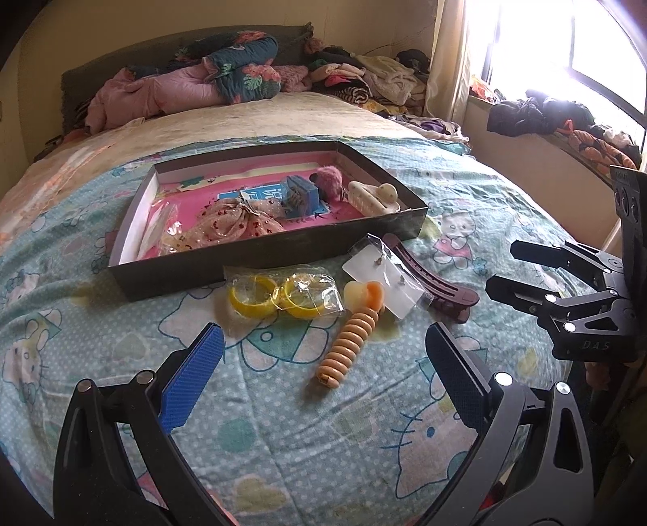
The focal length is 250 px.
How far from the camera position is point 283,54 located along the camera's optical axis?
4.815 ft

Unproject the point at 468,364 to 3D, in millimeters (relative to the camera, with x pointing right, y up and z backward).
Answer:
(52, -38, -72)

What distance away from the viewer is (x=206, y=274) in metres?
0.18

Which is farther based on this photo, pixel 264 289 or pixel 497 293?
pixel 264 289

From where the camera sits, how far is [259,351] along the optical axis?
0.15 metres

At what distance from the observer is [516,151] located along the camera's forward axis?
3.843 feet

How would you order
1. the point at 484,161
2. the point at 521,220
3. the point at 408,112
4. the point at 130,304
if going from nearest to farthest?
the point at 130,304 → the point at 521,220 → the point at 484,161 → the point at 408,112

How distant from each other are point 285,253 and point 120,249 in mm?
152

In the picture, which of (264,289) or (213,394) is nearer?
(213,394)

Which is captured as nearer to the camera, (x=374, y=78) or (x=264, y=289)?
(x=264, y=289)

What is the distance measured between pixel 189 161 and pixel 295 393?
339mm

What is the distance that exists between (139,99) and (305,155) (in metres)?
1.13

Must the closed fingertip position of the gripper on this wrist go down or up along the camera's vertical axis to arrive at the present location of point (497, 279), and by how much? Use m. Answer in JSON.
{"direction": "up", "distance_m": 0.020}

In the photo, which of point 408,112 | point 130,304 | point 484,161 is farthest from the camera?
point 408,112

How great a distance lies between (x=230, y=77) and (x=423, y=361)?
1322 mm

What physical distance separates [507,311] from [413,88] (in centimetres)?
189.7

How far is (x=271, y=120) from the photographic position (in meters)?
0.64

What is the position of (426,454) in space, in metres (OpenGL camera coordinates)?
(0.064, -0.123, -0.109)

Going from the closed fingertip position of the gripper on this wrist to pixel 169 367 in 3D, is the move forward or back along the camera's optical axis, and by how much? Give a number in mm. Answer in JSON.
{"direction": "back", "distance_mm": 60}

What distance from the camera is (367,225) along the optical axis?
214 mm

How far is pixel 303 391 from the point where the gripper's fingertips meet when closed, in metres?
0.05

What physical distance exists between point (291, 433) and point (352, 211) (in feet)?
0.76

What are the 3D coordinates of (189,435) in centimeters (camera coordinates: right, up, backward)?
(-7.8, -10.4, -10.2)

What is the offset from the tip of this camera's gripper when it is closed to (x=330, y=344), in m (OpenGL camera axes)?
(0.005, -0.025, -0.032)

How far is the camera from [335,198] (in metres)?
0.30

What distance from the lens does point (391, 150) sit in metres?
0.51

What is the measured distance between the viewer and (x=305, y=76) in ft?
4.68
